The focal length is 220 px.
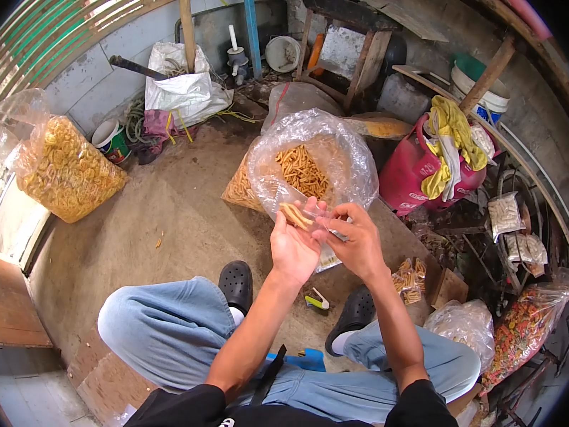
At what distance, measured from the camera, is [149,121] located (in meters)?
0.808

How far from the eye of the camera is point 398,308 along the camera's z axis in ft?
1.027

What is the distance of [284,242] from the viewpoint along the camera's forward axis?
0.340 meters

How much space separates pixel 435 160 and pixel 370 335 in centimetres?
51.9

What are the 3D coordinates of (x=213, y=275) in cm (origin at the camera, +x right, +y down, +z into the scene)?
(-25.2, 22.2, 73.2)

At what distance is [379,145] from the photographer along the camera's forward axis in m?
0.870

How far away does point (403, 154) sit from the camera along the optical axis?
0.625 metres

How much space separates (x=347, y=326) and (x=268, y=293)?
43.6 centimetres

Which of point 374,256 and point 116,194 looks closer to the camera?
point 374,256

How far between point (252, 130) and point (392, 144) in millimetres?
672

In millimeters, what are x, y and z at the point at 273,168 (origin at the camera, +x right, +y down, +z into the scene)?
(-29, -124, 598)

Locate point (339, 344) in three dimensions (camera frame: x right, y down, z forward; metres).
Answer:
(0.180, 0.412, 0.586)

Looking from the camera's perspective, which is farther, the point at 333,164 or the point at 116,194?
the point at 116,194

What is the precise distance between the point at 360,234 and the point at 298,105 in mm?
721

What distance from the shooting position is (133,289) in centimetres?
29.8

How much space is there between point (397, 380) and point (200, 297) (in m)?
0.494

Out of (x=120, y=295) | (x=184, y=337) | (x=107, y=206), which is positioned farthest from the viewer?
(x=107, y=206)

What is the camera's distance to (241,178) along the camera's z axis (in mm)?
716

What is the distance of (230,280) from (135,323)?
0.433 meters

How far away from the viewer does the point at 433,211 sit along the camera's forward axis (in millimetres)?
886

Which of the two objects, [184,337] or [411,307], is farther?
[411,307]

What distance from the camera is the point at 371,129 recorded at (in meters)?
0.686

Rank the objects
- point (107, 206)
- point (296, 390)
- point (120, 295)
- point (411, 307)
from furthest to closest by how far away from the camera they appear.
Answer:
point (107, 206)
point (411, 307)
point (296, 390)
point (120, 295)
